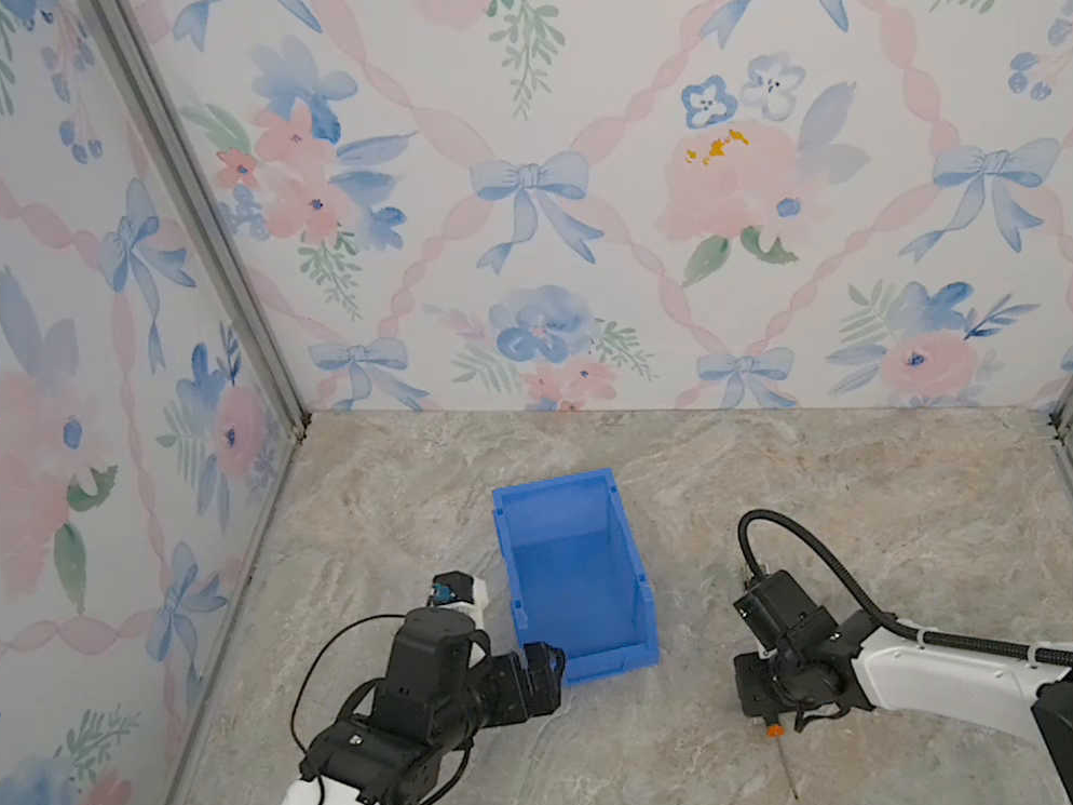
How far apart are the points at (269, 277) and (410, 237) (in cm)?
20.6
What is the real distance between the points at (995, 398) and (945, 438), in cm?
11.5
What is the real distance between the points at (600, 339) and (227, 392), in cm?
50.9
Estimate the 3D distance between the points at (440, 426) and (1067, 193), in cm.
89.1
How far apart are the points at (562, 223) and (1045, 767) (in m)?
0.854
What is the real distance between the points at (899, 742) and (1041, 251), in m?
0.650
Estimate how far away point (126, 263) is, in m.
0.865
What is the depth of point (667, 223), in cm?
101.4
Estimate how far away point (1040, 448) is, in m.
1.195
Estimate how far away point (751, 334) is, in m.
1.160
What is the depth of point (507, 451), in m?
1.187
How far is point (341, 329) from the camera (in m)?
1.140
